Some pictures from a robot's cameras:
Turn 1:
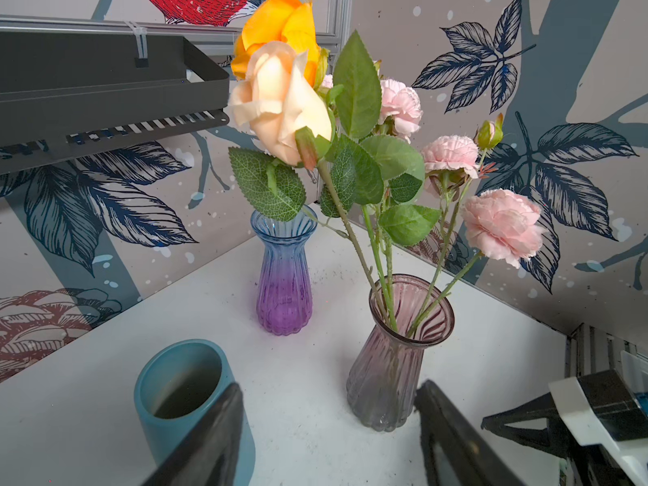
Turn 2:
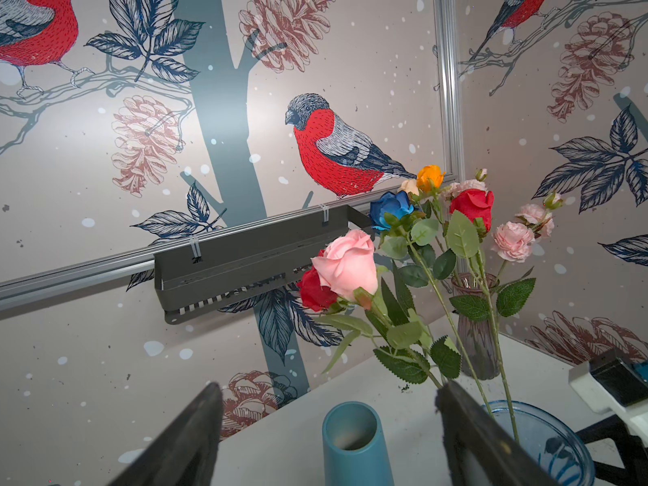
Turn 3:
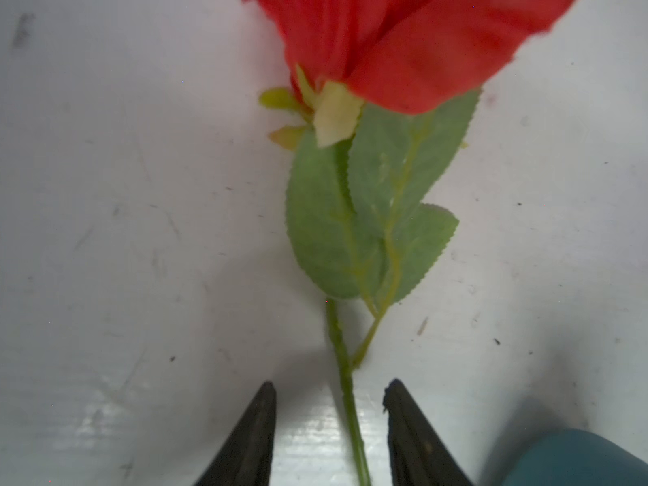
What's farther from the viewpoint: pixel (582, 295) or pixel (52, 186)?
Pixel (582, 295)
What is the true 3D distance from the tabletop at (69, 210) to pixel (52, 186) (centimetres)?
Approximately 0.7 cm
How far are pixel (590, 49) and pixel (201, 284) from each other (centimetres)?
Approximately 22.1 cm
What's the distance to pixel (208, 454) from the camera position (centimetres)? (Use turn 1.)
Approximately 6.9 cm
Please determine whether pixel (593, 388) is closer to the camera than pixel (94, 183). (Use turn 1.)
Yes
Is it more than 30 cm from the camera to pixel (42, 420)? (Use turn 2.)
Yes
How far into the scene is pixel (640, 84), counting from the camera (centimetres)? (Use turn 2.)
Approximately 44.9 cm
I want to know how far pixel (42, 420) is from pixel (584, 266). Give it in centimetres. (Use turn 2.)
Approximately 110.0 cm
